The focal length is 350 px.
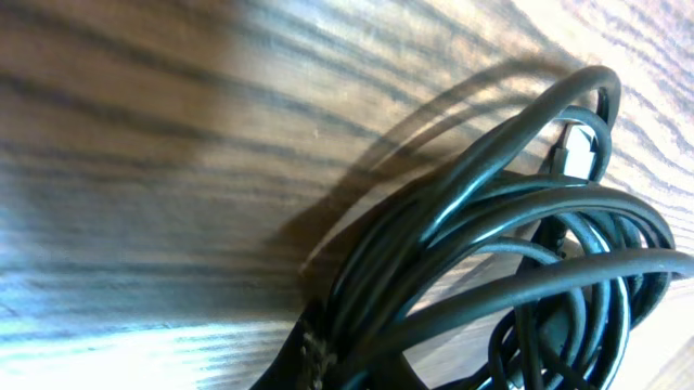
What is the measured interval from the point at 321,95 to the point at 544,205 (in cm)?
5.8

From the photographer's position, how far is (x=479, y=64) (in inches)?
3.18

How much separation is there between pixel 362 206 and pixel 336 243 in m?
0.01

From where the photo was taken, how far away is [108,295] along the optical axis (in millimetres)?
68

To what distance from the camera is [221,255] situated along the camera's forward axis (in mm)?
75

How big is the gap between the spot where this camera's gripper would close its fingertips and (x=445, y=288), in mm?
40

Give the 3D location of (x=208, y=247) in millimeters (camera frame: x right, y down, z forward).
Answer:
(-29, 11, 73)

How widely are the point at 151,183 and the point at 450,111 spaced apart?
0.07 m

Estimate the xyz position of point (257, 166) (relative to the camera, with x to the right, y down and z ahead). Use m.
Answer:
(-0.018, -0.006, 0.069)

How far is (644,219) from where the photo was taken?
0.349 ft

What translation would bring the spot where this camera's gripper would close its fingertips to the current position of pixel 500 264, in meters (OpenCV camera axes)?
(0.056, -0.009, 0.032)

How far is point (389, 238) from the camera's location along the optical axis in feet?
0.27

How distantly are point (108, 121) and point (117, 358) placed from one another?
5.4cm

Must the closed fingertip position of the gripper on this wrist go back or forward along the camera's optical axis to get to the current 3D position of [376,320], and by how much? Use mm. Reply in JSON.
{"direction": "back", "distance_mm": 18}

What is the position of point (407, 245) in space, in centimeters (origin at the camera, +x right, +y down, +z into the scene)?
(1.3, 1.1, 7.8)

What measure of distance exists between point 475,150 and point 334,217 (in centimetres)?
3.6

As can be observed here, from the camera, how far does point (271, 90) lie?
0.06m

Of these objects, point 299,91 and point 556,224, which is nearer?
point 299,91

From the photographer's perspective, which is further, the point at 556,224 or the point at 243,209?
the point at 556,224

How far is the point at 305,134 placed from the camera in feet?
0.23

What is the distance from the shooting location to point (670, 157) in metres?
0.16

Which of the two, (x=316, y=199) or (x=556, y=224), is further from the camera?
(x=556, y=224)

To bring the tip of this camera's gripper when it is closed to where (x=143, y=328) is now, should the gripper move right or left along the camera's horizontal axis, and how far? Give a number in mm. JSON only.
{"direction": "left", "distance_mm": 43}

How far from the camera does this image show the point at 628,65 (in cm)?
10.7
